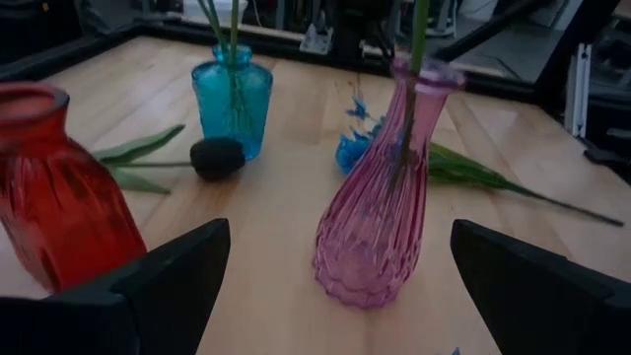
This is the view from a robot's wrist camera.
Q: Reading the image from its right edge, does the leaf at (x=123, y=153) come later than the pink vase at (x=371, y=222)?
A: yes
Q: Does moving the leaf rightward, as the camera sees it, eat into the gap between it and the pink vase at (x=371, y=222)?
A: yes
Q: Would an on-camera flash light the red vase at (x=71, y=228) less strongly than the teal vase at (x=233, y=87)?
A: no
Q: Which of the red vase at (x=71, y=228) or the teal vase at (x=233, y=87) could a straight wire from the camera reach using the shorter length?
A: the red vase
Q: To bring the camera into contact with one of the pink vase at (x=371, y=222) or the leaf, which needs less travel?
A: the pink vase
